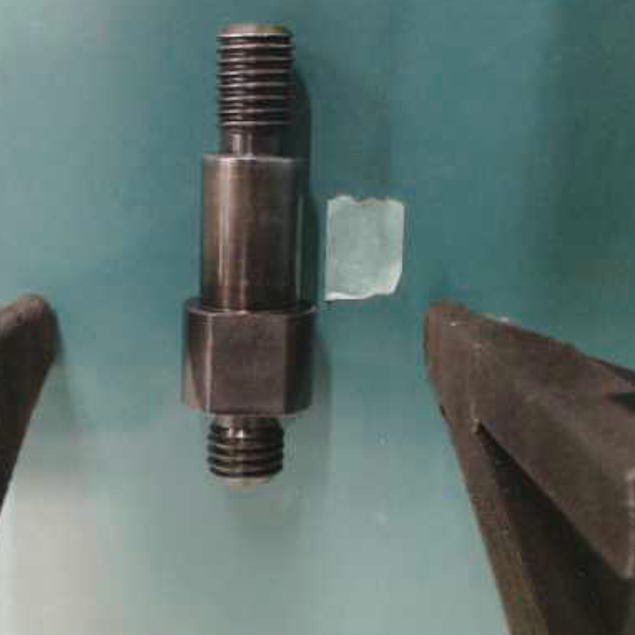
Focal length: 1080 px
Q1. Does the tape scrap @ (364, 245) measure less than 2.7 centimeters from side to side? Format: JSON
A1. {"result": true}

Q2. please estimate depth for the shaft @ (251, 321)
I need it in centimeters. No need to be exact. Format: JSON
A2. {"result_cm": 15}

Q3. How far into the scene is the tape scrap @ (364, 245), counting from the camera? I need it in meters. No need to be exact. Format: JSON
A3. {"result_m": 0.16}

